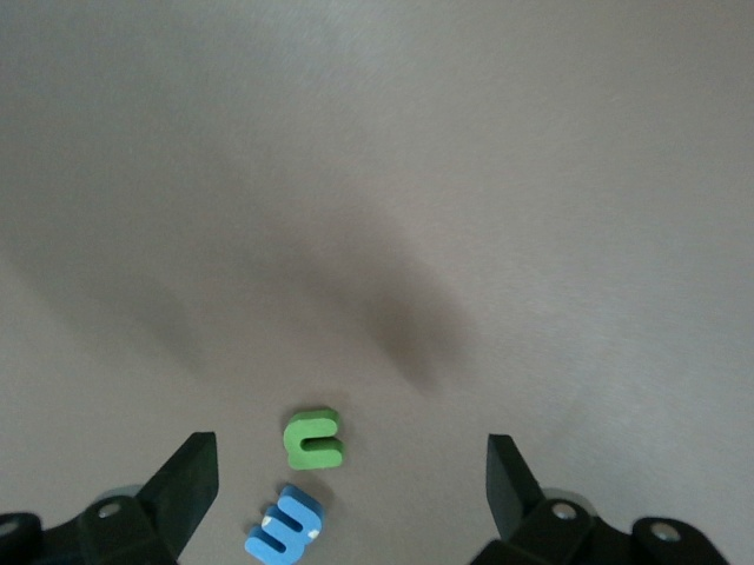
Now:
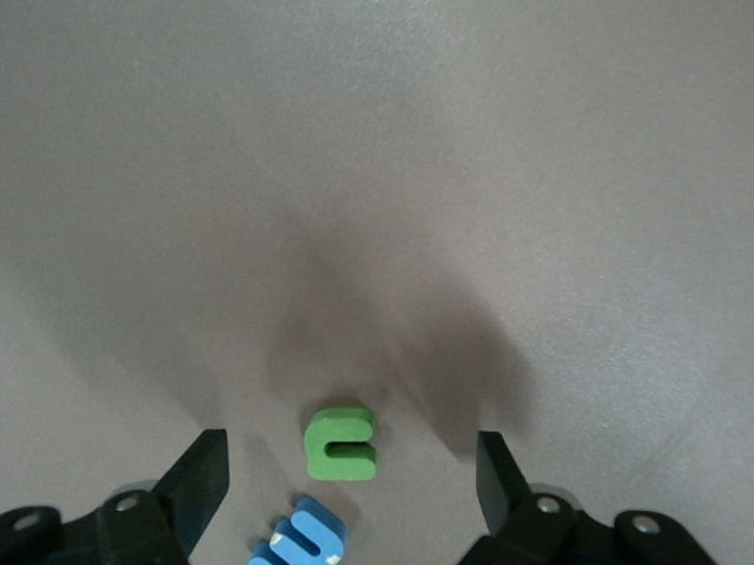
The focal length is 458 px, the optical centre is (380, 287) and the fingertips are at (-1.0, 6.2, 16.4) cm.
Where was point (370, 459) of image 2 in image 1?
[337, 450]
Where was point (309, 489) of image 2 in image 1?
[290, 478]
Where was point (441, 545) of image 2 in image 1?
[399, 516]
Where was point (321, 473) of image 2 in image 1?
[299, 464]
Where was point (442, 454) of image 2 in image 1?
[395, 442]
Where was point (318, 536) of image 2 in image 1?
[301, 515]
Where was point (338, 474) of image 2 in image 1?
[313, 464]
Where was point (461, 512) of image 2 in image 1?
[413, 487]
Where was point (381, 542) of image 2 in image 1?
[351, 516]
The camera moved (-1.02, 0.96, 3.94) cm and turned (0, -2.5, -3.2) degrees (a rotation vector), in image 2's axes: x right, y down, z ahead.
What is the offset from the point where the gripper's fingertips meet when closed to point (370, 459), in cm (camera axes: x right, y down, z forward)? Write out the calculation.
Same point in image 1: (337, 450)
Lens distortion: small
Corrected for the turn = (337, 450) rotated by (0, 2.5, 3.2) degrees = (348, 447)
Parallax in x = 348 - 370 = -22 px
Pixels from centre = 348 - 380 = -32 px
Depth = (focal length * move right - pixels from centre * move ahead) / parallax = (458 * (-1.02) - (-32) * 3.94) / (-22) = (-467.16 - (-126.08)) / (-22) = -341.08 / (-22) = 15.5 cm
Right of the camera = (x - centre x) * depth / focal length = (370 - 380) * 15.5 / 458 = -0.3 cm
Down from the camera = (y - centre y) * depth / focal length = (459 - 287) * 15.5 / 458 = 5.8 cm
Offset = (right, down, depth) - fingertips = (-0.3, 5.8, 15.5) - (-1.0, 6.2, 16.4) = (0.7, -0.4, -0.9) cm
Between the fingers? yes
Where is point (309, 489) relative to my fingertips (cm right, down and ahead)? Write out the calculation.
Same point in image 1: (290, 478)
Lens distortion: small
Corrected for the turn = (290, 478) rotated by (0, 2.5, 3.2) degrees = (300, 472)
Parallax in y = 472 - 489 = -17 px
Pixels from centre = 472 - 287 = 185 px
Depth = (focal length * move down - pixels from centre * move ahead) / parallax = (458 * 0.96 - 185 * 3.94) / (-17) = (439.68 - 728.9) / (-17) = -289.22 / (-17) = 17.0 cm
Right of the camera = (x - centre x) * depth / focal length = (309 - 380) * 17.0 / 458 = -2.6 cm
Down from the camera = (y - centre y) * depth / focal length = (489 - 287) * 17.0 / 458 = 7.5 cm
Offset = (right, down, depth) - fingertips = (-2.6, 7.5, 17.0) - (-1.0, 6.2, 16.4) = (-1.6, 1.3, 0.6) cm
Between the fingers? maybe
